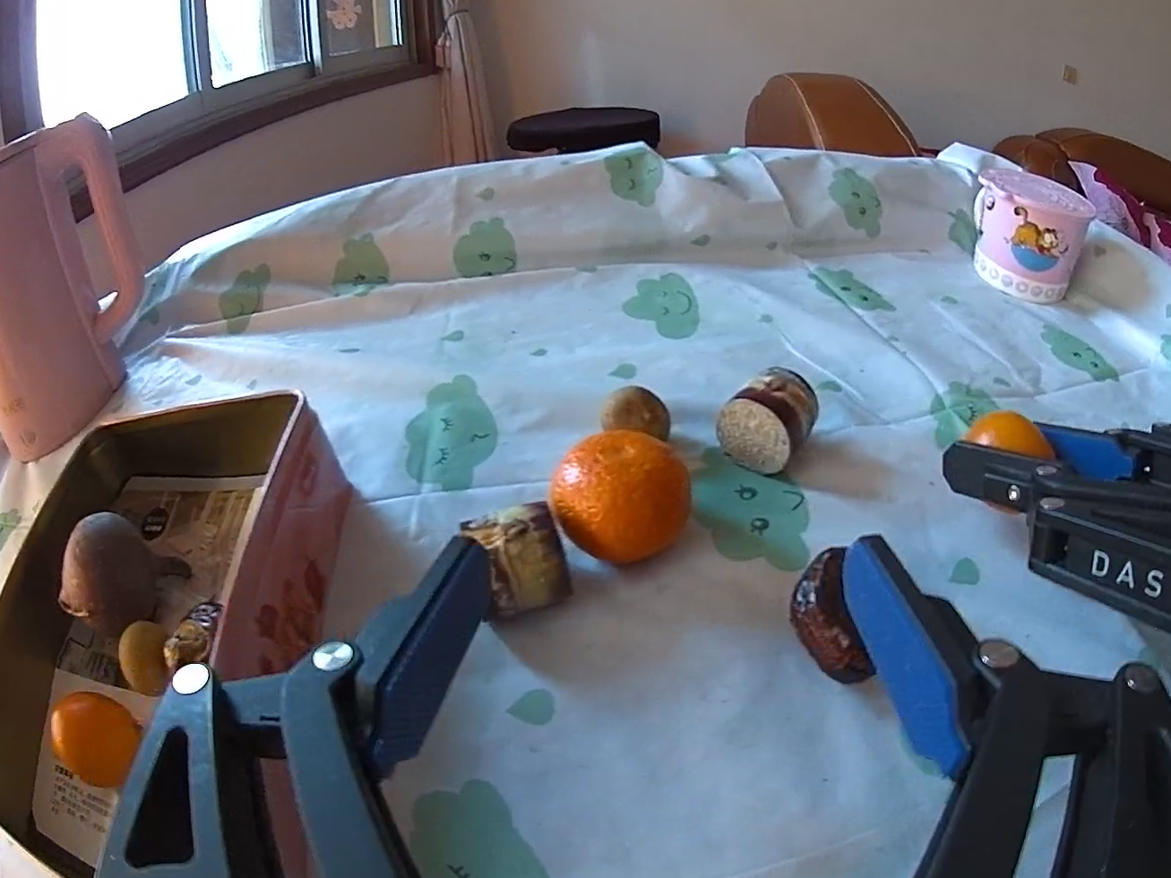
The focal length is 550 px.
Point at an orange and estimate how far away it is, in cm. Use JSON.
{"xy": [619, 495], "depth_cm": 16.4}
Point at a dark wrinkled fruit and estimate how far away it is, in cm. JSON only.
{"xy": [823, 624], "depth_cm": 13.5}
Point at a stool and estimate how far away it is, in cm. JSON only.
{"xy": [570, 131], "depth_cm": 180.5}
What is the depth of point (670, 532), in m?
0.172
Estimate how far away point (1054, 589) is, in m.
0.158
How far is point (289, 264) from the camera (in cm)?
32.2
